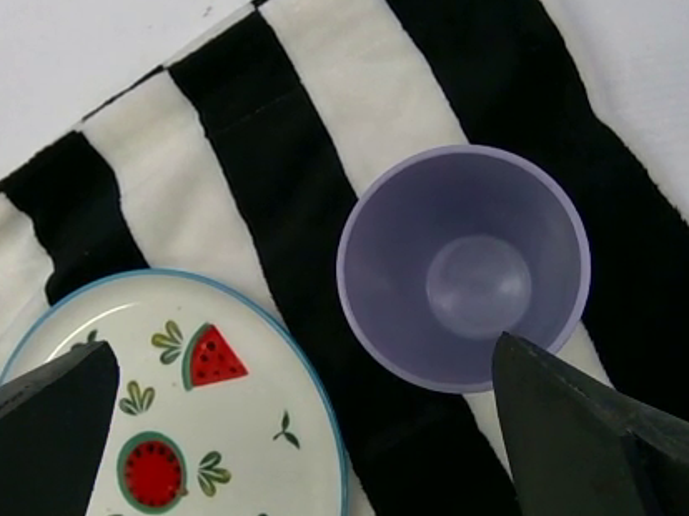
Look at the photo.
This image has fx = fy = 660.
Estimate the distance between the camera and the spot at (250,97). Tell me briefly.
The camera is separated from the spot at (250,97) by 34.1cm.

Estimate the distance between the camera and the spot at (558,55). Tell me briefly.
The camera is separated from the spot at (558,55) by 29.0cm.

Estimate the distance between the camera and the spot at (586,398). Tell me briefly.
The camera is separated from the spot at (586,398) by 10.2cm.

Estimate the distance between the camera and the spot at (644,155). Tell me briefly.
The camera is separated from the spot at (644,155) by 29.6cm.

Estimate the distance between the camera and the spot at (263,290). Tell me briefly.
The camera is separated from the spot at (263,290) by 32.7cm.

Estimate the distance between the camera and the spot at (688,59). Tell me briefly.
The camera is separated from the spot at (688,59) by 29.6cm.

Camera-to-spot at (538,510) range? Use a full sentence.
In this image, the depth of the spot at (538,510) is roughly 11.9cm.

